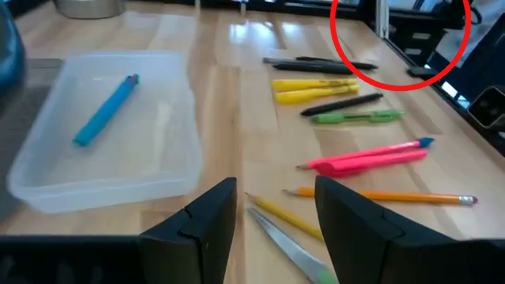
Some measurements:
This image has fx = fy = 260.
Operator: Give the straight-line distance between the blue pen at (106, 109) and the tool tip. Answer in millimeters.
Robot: About 240mm.
